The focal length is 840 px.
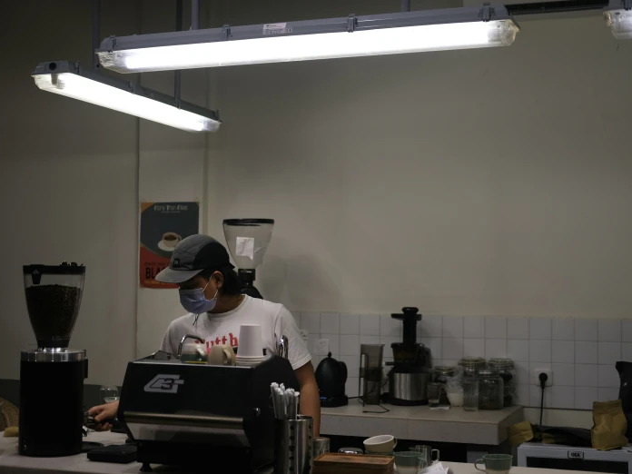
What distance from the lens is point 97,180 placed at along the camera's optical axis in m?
5.87

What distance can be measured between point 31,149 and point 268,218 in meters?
1.91

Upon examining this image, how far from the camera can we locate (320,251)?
17.5 feet

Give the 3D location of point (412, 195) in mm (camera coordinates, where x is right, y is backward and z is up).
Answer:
(588, -5131, 251)

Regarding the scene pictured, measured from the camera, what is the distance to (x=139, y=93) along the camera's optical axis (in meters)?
3.93

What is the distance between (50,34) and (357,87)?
2.34 m

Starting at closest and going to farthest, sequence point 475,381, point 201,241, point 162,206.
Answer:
1. point 201,241
2. point 475,381
3. point 162,206

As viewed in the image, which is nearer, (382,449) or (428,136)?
(382,449)

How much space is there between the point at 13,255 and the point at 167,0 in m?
2.12

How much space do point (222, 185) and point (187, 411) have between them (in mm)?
3074

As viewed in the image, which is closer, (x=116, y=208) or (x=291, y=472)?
(x=291, y=472)

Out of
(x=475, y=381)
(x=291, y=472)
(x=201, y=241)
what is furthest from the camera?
(x=475, y=381)

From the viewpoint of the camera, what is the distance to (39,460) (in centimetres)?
290

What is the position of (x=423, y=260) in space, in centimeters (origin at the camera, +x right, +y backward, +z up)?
(65, -509, -14)

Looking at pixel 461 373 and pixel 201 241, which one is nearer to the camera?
pixel 201 241

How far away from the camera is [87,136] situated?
19.4 feet

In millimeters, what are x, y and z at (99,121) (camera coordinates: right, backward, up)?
(-1512, -5896, 808)

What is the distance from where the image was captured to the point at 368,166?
524 centimetres

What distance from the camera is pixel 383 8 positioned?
206 inches

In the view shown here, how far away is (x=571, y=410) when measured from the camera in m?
4.75

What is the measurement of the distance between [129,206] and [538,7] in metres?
3.42

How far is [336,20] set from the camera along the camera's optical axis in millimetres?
2937

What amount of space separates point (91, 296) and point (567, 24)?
356 cm
